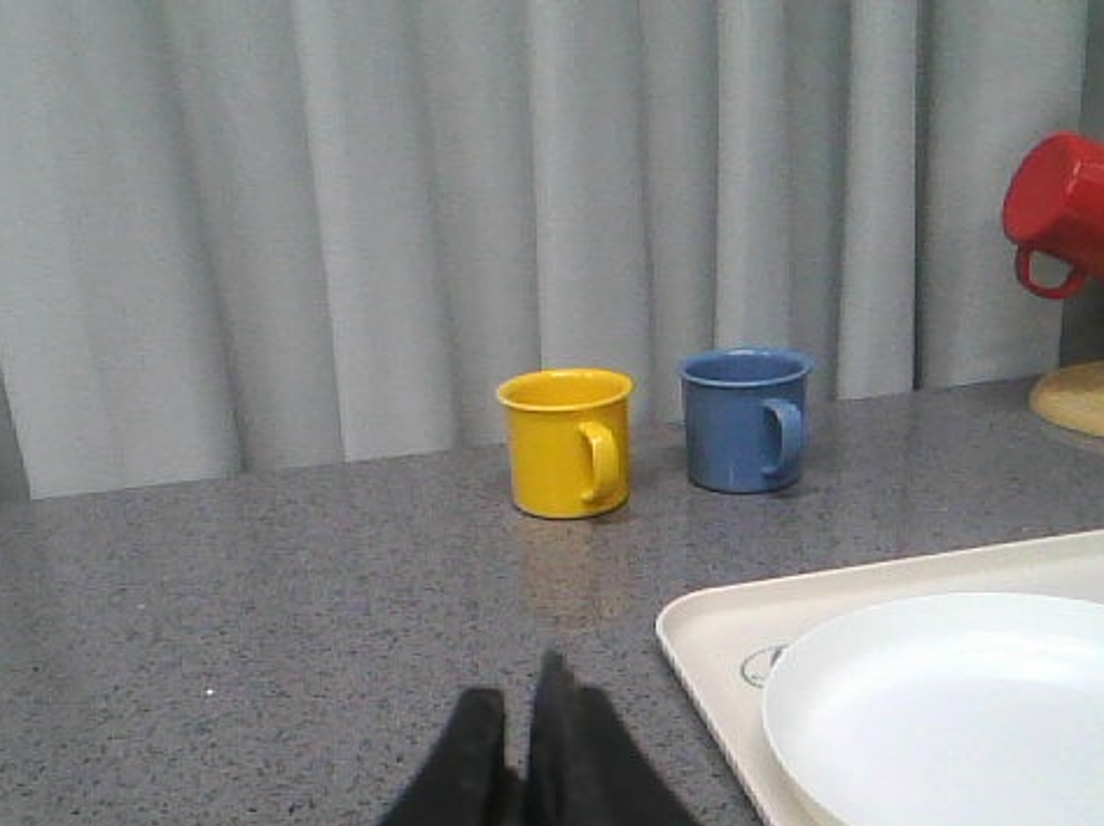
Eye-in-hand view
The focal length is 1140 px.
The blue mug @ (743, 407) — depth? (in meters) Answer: ~0.643 m
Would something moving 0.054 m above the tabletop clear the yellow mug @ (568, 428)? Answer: no
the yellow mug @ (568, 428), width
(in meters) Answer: ~0.067 m
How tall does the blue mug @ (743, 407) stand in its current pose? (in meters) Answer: ~0.068 m
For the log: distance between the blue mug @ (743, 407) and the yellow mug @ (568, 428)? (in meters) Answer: ~0.102 m
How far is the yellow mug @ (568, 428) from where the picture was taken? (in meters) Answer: ~0.621 m
